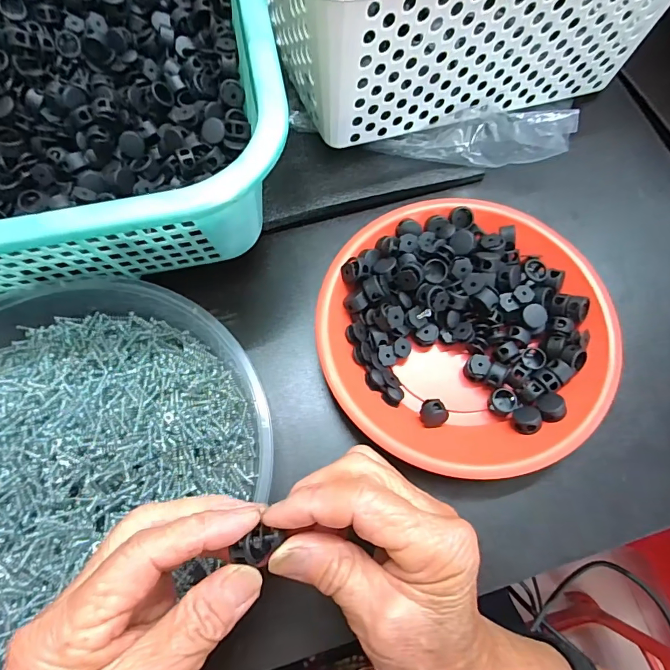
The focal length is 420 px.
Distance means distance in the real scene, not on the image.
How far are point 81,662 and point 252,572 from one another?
6.3 cm

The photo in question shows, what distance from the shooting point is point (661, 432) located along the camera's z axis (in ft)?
0.882

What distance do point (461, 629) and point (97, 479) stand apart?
20.7 centimetres

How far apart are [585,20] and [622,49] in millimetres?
65

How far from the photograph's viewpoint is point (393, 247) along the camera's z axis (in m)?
0.292

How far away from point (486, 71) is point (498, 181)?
0.078 m

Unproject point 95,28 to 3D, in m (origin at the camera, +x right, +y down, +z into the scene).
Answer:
(-0.175, -0.223, 0.343)

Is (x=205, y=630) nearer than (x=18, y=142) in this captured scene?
Yes

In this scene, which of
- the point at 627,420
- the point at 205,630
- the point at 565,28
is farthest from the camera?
the point at 565,28

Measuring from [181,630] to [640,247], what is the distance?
15.22 inches

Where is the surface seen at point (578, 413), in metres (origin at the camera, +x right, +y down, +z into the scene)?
(0.156, 0.051, 0.259)

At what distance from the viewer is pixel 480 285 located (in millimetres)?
281

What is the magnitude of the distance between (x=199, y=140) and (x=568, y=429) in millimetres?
310

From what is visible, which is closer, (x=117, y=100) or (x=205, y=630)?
(x=205, y=630)

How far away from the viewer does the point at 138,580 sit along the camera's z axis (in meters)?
0.149

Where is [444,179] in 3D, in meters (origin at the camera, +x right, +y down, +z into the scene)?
(0.089, -0.122, 0.348)

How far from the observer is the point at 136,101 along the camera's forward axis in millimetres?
334

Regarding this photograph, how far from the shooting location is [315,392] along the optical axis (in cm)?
29.3

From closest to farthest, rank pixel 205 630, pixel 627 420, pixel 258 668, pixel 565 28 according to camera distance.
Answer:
pixel 205 630, pixel 258 668, pixel 627 420, pixel 565 28

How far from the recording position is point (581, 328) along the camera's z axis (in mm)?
284

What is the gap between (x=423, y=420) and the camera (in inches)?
10.70

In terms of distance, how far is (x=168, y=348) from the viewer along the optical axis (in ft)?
0.947

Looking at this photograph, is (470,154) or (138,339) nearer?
(138,339)
